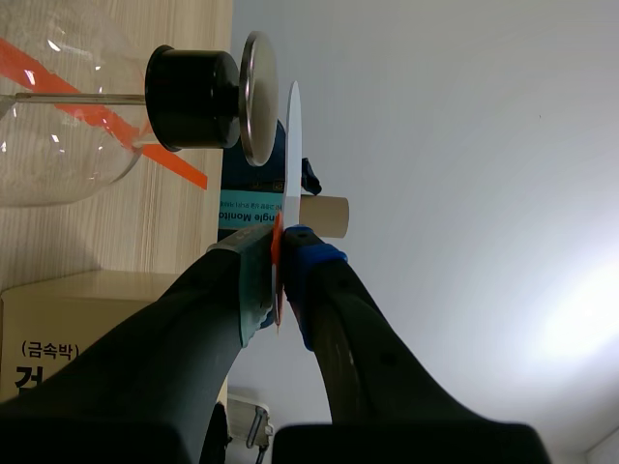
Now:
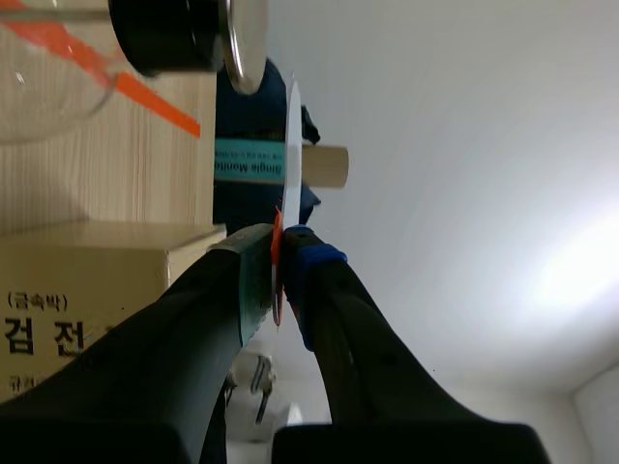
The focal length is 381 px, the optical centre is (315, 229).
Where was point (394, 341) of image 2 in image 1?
on the gripper
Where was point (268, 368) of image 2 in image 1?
[265, 421]
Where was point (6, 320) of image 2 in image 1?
[17, 369]
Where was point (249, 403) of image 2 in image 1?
[244, 456]
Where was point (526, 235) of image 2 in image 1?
[526, 284]
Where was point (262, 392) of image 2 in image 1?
[258, 448]
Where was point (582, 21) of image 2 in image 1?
[567, 84]
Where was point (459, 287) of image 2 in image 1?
[461, 337]
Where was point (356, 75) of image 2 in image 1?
[356, 130]
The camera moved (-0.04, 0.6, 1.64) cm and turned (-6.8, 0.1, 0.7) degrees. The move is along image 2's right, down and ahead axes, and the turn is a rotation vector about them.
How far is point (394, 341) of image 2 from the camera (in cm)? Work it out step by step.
Same point in image 1: it moves with the camera, so can't triangulate
Estimated depth ≈ 7.0 cm
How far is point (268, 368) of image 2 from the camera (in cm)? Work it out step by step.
Same point in image 1: (265, 421)
Lens distortion: small
Corrected for the turn = (265, 421) rotated by (6.8, -0.1, -0.7) degrees = (269, 368)
Parallax in x = 269 - 268 = 1 px, too small to triangulate
Estimated depth ≈ 225.7 cm
